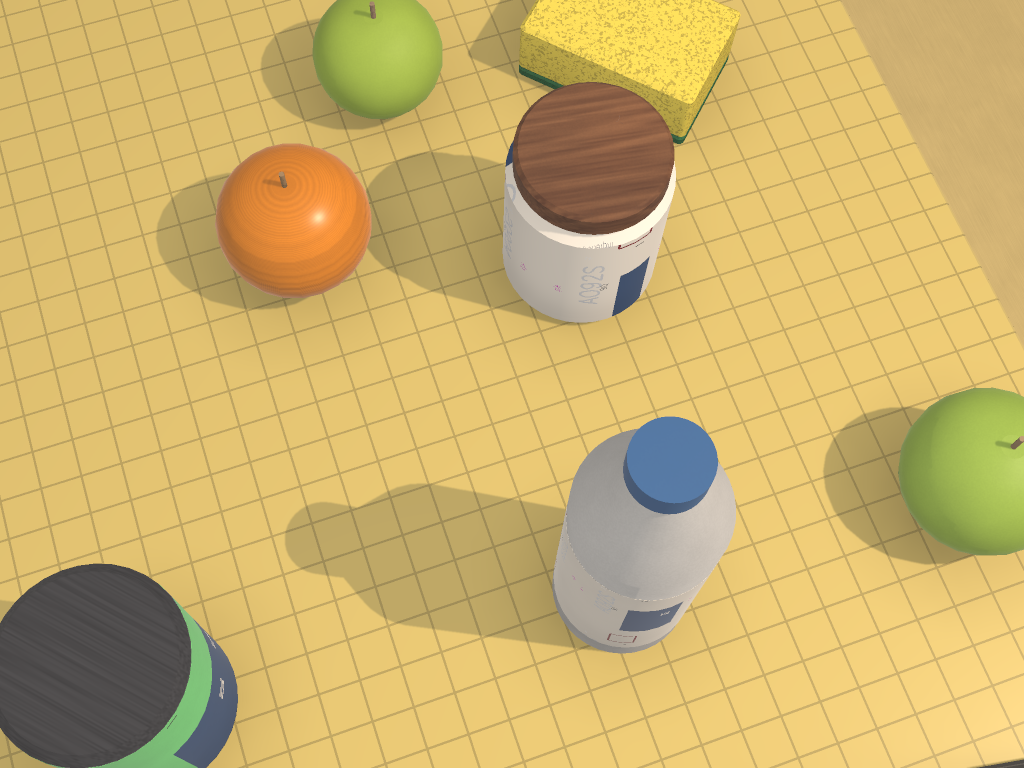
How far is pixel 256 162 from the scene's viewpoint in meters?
0.620

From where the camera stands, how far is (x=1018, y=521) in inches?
22.48

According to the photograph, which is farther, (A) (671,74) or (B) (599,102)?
(A) (671,74)

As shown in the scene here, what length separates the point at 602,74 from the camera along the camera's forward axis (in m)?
0.678

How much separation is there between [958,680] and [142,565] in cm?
36.9

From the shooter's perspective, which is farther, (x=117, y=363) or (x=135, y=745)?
(x=117, y=363)

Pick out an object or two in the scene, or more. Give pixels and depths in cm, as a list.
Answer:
- jar [586, 200]: 56.9 cm
- bottle [641, 534]: 46.7 cm

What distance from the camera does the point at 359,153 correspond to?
0.695 meters

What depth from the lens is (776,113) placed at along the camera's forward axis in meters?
0.709

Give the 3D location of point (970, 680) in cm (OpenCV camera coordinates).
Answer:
(20.4, 13.2, 60.3)

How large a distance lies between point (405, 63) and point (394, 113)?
3.0cm

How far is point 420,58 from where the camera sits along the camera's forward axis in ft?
2.165

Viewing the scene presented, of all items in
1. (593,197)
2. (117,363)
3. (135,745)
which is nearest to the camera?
(135,745)

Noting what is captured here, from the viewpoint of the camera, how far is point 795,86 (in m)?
0.715

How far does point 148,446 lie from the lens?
2.083 ft

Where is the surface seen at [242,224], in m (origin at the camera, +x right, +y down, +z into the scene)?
(-0.122, -0.072, 0.612)

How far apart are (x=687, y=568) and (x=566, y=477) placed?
0.159 m

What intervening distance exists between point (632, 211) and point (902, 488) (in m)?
0.175
